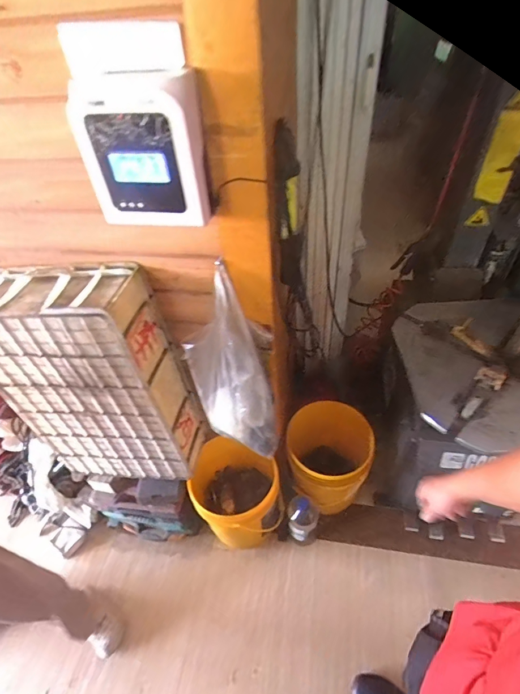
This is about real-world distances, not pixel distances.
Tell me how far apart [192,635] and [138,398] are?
0.828 meters

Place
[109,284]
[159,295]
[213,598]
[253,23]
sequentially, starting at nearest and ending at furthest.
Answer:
[253,23] → [109,284] → [159,295] → [213,598]

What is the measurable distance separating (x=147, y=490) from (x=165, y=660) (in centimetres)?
50.2

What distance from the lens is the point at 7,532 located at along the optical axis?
1.400m

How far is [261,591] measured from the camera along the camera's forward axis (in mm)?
1223

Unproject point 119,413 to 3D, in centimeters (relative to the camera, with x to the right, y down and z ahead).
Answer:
(-35.7, 16.8, 94.9)

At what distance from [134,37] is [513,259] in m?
1.464

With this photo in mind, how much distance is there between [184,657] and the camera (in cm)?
112.5

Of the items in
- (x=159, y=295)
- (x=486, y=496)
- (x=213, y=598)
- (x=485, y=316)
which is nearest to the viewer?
(x=486, y=496)

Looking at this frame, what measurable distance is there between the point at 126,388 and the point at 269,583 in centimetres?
85.0

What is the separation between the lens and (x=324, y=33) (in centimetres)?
65.4

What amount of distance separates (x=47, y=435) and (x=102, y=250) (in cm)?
59.0

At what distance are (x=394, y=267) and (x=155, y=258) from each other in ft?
3.199

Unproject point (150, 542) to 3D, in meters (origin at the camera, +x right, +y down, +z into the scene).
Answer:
(-0.390, 0.699, 1.333)

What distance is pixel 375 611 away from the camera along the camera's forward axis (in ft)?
3.793

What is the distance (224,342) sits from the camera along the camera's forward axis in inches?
30.59

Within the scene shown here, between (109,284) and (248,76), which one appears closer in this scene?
(248,76)

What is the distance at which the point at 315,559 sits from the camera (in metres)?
1.271

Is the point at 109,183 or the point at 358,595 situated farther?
the point at 358,595

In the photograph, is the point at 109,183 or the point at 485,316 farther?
the point at 485,316

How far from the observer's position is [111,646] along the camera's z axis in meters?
1.123

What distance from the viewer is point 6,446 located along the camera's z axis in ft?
4.793

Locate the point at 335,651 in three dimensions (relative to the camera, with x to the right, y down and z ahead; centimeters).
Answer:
(22.1, 89.1, 109.2)
